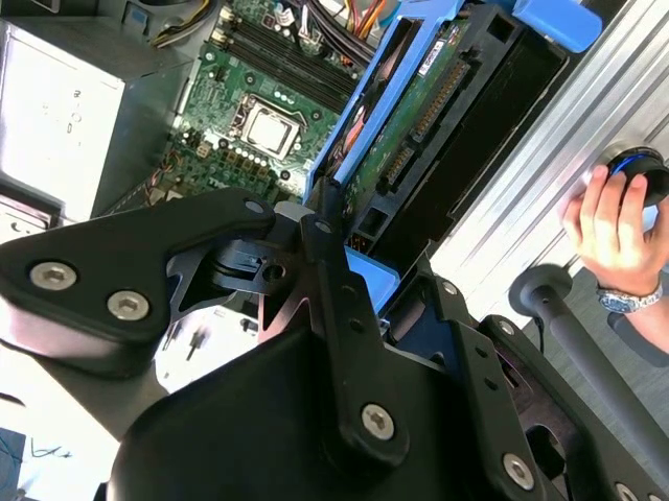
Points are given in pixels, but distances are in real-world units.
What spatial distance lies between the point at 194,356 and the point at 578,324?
50.3 cm

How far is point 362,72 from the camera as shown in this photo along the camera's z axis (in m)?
0.398

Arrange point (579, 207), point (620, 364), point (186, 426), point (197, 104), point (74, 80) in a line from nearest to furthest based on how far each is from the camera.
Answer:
point (186, 426)
point (74, 80)
point (197, 104)
point (579, 207)
point (620, 364)

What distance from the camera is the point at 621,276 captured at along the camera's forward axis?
47.9 cm

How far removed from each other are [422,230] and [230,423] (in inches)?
3.52

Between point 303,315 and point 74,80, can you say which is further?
point 74,80

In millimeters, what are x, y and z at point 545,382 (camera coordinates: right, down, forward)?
(53, 34, 103)

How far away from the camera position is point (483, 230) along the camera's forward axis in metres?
0.509

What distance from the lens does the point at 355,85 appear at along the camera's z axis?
40.7 centimetres

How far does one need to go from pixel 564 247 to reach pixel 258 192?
38.4 centimetres

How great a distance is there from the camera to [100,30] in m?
0.345

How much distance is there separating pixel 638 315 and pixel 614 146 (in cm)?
26.1

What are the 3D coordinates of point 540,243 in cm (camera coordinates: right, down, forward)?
(26.0, -0.6, 51.5)

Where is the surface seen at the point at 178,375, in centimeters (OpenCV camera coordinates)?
(-24.4, 20.0, 64.5)

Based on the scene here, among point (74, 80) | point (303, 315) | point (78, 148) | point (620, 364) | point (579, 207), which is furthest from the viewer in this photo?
point (620, 364)

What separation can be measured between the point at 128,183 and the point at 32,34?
0.483 ft

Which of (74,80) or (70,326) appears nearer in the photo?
(70,326)

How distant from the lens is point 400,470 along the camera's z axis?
0.215 ft

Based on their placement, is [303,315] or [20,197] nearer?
[303,315]

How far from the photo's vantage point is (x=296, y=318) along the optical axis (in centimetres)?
9.6

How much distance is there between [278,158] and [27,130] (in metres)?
0.221

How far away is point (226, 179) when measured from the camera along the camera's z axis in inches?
18.05

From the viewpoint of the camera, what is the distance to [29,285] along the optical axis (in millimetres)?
63
